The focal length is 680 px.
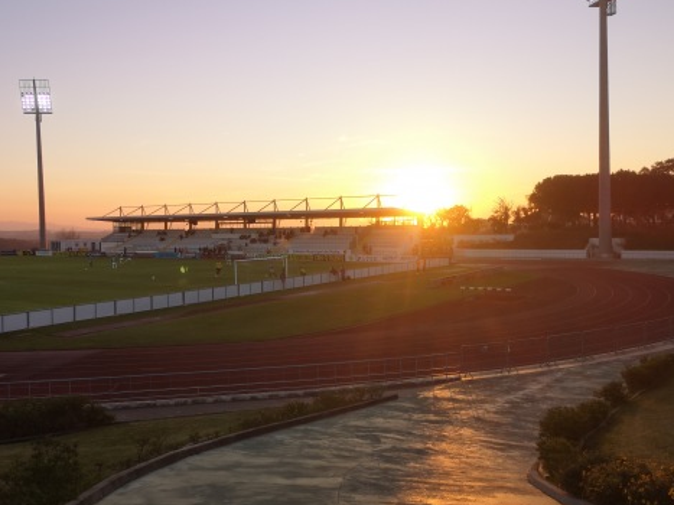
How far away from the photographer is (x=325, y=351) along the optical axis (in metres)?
32.3

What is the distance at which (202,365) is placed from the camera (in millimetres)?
29119

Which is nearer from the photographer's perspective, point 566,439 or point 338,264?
point 566,439

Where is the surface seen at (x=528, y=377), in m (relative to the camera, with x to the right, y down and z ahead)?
(6.48, 4.23, 23.47)

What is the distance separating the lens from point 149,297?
42.5 meters

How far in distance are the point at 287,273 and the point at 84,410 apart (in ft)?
158

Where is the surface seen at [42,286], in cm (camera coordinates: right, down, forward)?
(-2331, 270, 5288)

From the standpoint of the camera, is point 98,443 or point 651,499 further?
point 98,443

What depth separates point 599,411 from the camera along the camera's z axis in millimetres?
16661

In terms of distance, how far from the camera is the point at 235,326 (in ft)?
125

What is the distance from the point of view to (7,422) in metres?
17.8

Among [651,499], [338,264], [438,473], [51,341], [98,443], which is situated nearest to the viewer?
[651,499]

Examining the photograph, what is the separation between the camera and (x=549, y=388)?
853 inches

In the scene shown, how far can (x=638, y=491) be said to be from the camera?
9.91 metres

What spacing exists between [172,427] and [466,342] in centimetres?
1951

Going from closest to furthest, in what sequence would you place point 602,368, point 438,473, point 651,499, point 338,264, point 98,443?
point 651,499 < point 438,473 < point 98,443 < point 602,368 < point 338,264

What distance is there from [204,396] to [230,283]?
1331 inches

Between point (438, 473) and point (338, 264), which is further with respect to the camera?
point (338, 264)

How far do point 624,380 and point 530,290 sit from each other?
3500cm

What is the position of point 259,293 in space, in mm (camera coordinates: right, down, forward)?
(-5922, 3127, 51406)

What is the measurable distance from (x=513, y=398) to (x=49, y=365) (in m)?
19.3

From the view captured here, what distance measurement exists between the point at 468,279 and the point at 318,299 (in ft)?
67.8

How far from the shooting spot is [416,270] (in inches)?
2900
